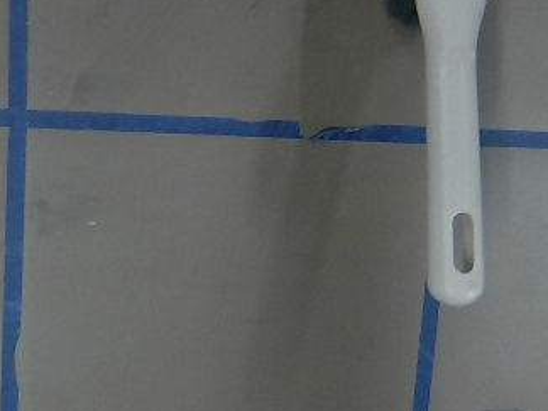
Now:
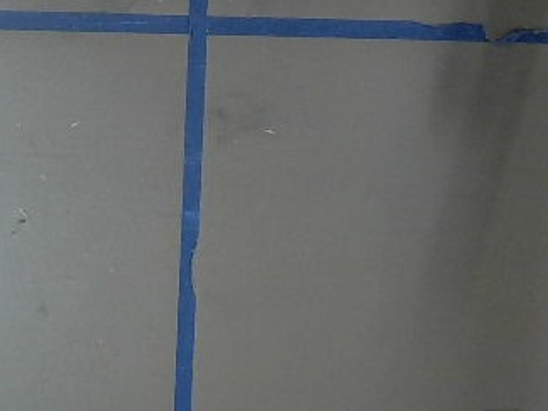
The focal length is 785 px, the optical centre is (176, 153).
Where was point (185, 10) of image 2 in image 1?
[4, 104]
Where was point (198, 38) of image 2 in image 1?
[18, 130]
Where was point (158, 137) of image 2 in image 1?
out of view
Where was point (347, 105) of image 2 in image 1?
[167, 198]
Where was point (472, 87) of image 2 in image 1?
[289, 181]
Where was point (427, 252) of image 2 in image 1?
[248, 342]
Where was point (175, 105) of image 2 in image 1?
out of view
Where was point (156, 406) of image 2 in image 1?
out of view
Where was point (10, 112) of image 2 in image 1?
out of view
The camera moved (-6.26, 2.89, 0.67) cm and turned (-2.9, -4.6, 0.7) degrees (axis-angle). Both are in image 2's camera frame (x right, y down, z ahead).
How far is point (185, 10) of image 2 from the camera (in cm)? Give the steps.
Match in image 1: (4, 104)
Lens distortion: small
Without the rotation = (4, 104) rotated by (2.9, 4.6, -0.7) degrees = (68, 67)
Parallax in x = 68 - 185 = -117 px
Pixels from centre = 68 - 176 = -108 px
Depth = (focal length × move right - pixels from centre × move ahead) / parallax = (785 × (-6.26) - (-108) × 0.67) / (-117) = (-4914.1 - (-72.36)) / (-117) = -4841.74 / (-117) = 41.4 cm
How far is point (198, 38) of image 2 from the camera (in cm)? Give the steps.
Match in image 1: (18, 130)
Lens distortion: small
Without the rotation = (18, 130) rotated by (2.9, 4.6, -0.7) degrees = (82, 92)
Parallax in x = 82 - 198 = -116 px
Pixels from centre = 82 - 176 = -94 px
Depth = (focal length × move right - pixels from centre × move ahead) / parallax = (785 × (-6.26) - (-94) × 0.67) / (-116) = (-4914.1 - (-62.98)) / (-116) = -4851.12 / (-116) = 41.8 cm
